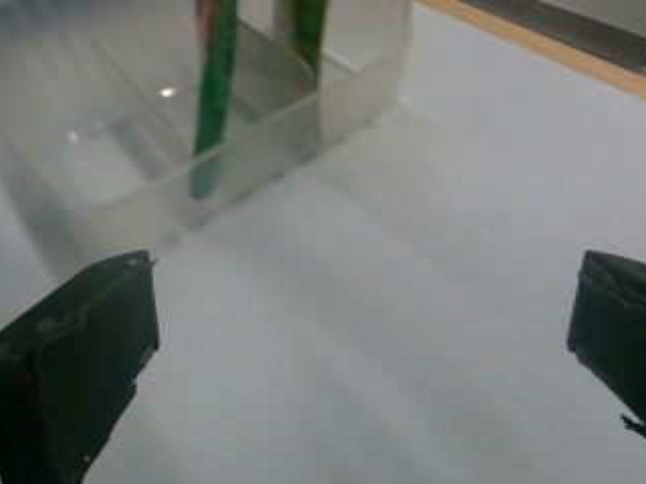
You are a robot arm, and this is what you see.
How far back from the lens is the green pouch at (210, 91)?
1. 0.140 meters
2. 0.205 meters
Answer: 2.
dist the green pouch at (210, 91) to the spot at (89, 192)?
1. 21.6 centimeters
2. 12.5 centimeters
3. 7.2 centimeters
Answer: 2.
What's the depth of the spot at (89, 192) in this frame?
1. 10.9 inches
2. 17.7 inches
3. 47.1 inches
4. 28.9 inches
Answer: 1.
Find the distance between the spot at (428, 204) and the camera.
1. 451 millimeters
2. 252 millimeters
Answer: 2.
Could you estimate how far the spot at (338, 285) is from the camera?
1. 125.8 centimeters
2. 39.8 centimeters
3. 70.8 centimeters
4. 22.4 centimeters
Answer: 4.
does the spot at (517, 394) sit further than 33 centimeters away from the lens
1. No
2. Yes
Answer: 1.
